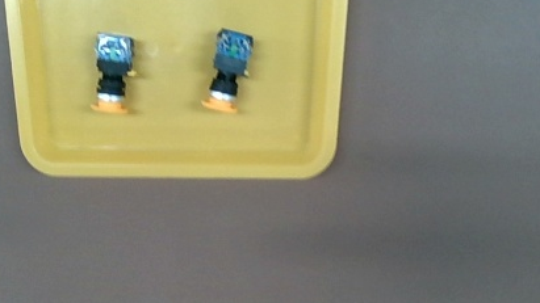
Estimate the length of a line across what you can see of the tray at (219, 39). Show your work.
Actual span ≈ 33.4 cm
Endpoints: (10, 37), (343, 41)
Apparent span = √((343 − 10)² + (41 − 37)²) = 333 px
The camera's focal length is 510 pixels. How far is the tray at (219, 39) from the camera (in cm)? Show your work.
Distance = focal length × actual span ÷ apparent span = 510 × 33.4 ÷ 333 = 51.2 cm
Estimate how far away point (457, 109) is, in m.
0.549
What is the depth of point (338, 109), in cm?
53.3
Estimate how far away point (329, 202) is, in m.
0.582
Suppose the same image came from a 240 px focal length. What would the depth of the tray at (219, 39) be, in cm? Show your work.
Distance = focal length × actual span ÷ apparent span = 240 × 33.4 ÷ 333 = 24.1 cm
